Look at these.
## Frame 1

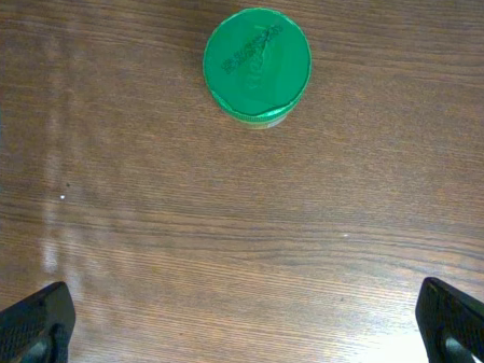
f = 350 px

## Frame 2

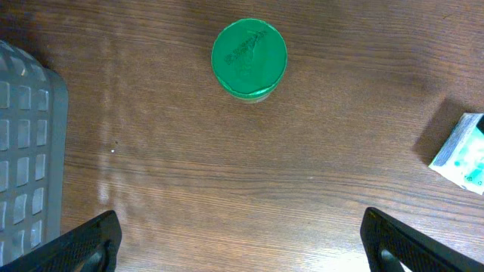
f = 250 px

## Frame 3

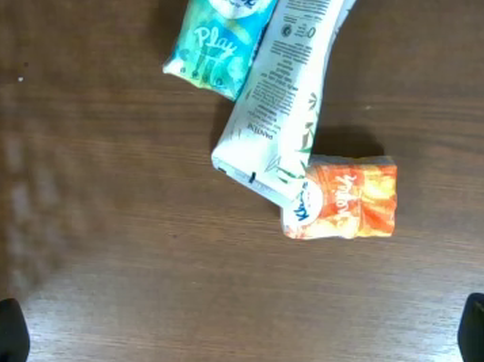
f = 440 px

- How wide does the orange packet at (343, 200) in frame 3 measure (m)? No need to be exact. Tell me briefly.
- Around 0.06 meters, I'd say.
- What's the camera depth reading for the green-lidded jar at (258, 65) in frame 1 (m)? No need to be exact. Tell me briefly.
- 0.21 meters or so.
